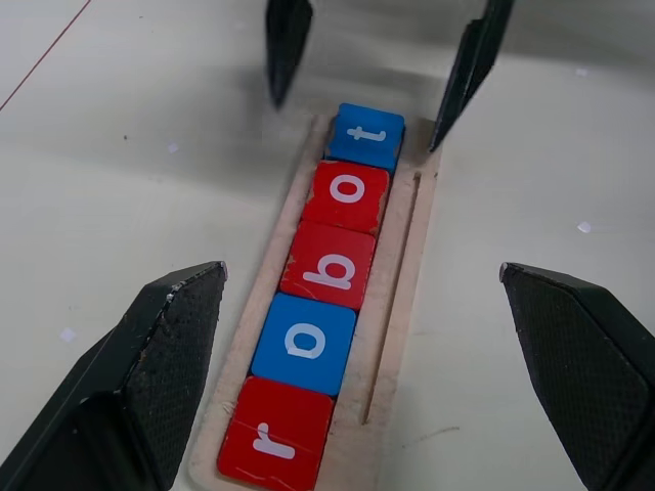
Input: Depth to the wooden tray seen at 404,266, please. Measure in inches. Spell it out.
Output: Six inches.
Input: For this image, determine the depth of the spot at pixel 341,154. Measure in inches. Spell it out.
Output: Seven inches.
Input: How much farther from the camera is the spot at pixel 210,202 than the spot at pixel 233,440? Measure in inches. Spell it out.
Output: Two inches.
Input: the spot at pixel 133,157 or the spot at pixel 622,370 nearer to camera
Output: The spot at pixel 622,370.
Input: Please give distance of the spot at pixel 622,370 from the wooden tray seen at 404,266. Measure in inches. Spell it out.
Output: Four inches.
Input: Tell me how far into the scene the spot at pixel 543,331 sits, measured from the camera. Measure in inches. Spell it out.
Output: Three inches.
Input: Distance between the spot at pixel 233,440 and the spot at pixel 210,202 please
Measure in inches. Spell it out.
Output: Four inches.
